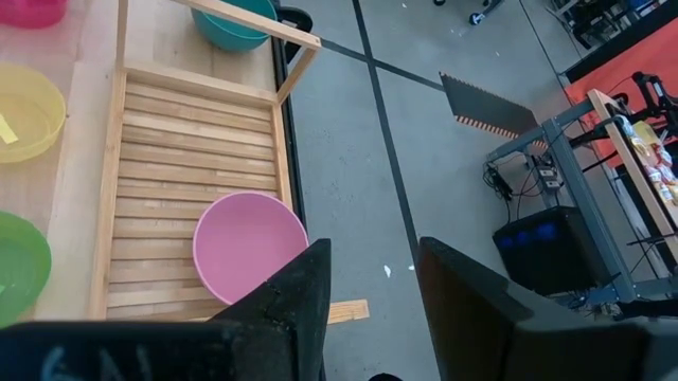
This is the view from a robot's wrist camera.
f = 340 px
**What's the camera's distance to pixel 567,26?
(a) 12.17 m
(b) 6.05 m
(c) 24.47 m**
(b) 6.05 m

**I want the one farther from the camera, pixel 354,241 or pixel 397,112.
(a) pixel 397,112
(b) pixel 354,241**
(a) pixel 397,112

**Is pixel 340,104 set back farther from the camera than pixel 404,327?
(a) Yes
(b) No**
(a) Yes

